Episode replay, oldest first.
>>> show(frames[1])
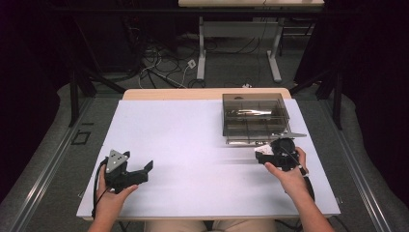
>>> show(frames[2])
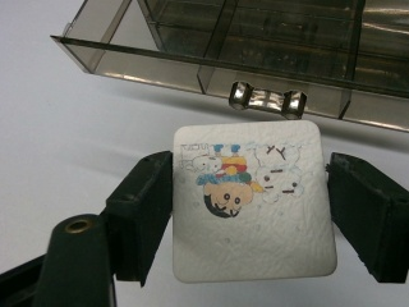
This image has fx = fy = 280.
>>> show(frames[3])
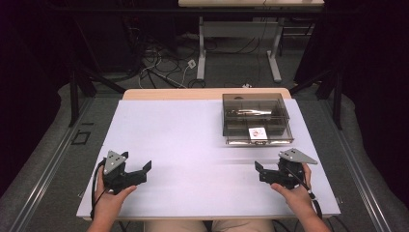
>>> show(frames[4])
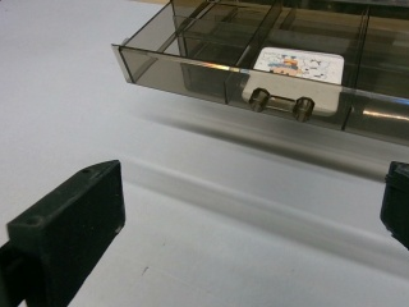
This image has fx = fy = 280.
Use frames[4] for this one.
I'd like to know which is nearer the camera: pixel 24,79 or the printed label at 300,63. the printed label at 300,63
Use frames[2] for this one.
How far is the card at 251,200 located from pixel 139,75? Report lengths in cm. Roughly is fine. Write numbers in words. ten centimetres
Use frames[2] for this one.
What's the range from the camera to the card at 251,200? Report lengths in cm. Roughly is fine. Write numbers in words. nine centimetres
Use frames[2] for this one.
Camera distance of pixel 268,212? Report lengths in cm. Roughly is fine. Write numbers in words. nine centimetres
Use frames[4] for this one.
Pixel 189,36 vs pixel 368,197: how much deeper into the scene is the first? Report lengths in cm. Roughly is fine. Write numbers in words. four centimetres
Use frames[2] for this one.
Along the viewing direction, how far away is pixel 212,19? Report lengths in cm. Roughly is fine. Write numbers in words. twenty centimetres
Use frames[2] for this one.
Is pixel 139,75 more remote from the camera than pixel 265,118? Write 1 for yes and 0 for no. 0
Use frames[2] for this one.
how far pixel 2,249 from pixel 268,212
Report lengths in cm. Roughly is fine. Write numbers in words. twenty centimetres
